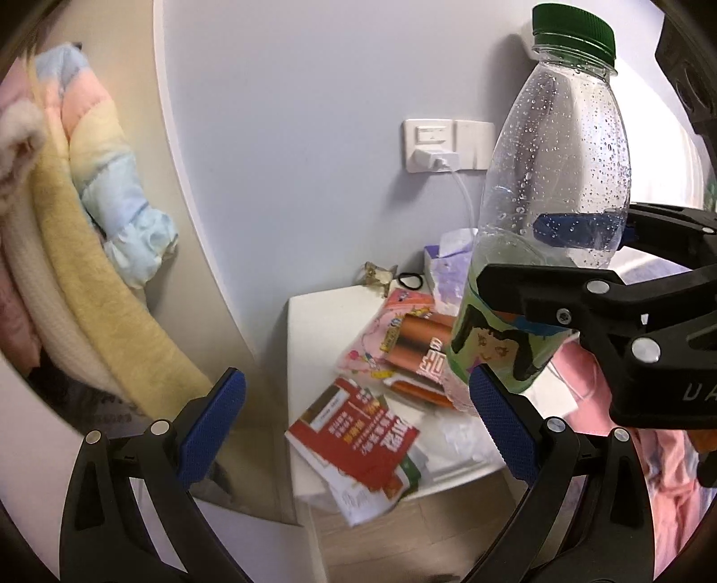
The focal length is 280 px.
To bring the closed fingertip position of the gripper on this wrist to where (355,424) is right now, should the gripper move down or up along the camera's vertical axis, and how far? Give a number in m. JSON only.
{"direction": "down", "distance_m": 0.120}

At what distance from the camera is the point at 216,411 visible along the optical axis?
0.274 ft

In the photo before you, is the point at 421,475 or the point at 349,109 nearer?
the point at 421,475

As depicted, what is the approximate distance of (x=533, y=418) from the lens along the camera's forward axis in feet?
0.20

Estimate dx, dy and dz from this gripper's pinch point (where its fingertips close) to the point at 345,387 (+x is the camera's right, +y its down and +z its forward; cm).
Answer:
(-1.2, 8.3, 19.3)

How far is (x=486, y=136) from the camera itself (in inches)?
15.00

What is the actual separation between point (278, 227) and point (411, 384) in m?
0.31

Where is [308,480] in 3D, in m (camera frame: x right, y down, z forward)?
(-0.051, 0.210, 0.250)

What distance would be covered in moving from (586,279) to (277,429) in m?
0.85

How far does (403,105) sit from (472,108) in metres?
0.13

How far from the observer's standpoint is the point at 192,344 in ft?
1.57

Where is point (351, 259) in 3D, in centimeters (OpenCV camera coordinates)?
(-0.8, -5.6, 49.0)

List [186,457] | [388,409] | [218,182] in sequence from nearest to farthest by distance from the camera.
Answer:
[186,457]
[388,409]
[218,182]

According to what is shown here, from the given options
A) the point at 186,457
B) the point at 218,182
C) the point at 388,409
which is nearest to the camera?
the point at 186,457

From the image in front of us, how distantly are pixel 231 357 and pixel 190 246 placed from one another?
0.847ft

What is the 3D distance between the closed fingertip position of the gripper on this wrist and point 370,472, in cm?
19.8

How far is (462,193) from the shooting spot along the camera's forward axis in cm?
45.0

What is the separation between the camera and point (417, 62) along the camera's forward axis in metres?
0.30

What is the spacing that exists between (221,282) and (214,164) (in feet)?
0.65

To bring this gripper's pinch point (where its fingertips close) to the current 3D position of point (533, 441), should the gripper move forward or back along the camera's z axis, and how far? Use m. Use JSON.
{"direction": "back", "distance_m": 0.078}

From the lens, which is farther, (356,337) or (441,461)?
(356,337)

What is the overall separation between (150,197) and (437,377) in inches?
18.25

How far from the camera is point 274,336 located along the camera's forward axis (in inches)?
21.77

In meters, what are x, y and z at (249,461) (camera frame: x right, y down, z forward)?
(-0.308, 0.494, 0.647)

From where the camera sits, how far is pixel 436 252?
1.548 ft

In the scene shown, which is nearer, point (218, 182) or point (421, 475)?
point (421, 475)

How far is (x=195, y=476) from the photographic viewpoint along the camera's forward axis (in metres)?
0.06
